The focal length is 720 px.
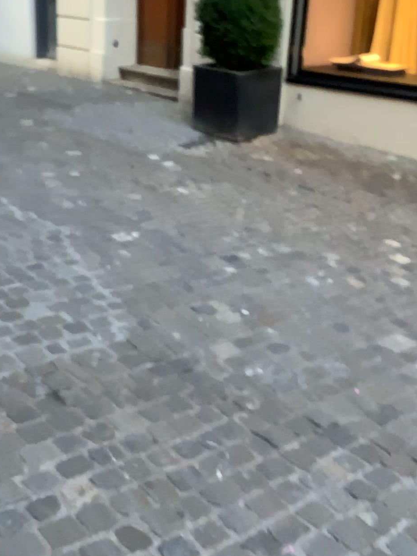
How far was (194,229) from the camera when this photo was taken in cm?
420

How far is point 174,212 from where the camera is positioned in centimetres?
444

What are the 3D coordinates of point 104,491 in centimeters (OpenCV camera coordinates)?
(-29, 58, 200)

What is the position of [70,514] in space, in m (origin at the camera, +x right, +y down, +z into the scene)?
(-0.36, 0.61, 1.90)

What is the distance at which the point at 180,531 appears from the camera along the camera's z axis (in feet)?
6.24

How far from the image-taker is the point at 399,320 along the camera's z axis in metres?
3.42

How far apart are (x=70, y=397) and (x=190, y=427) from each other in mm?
413

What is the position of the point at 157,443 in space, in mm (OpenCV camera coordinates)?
(-156, 504, 2241)

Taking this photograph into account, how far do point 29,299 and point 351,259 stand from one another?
1.92 m

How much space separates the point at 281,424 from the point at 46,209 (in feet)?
7.49

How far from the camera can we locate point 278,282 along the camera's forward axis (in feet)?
11.9

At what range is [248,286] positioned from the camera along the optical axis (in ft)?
11.6

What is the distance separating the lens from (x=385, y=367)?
9.67 ft

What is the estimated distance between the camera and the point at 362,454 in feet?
7.72

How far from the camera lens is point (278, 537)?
1939 millimetres
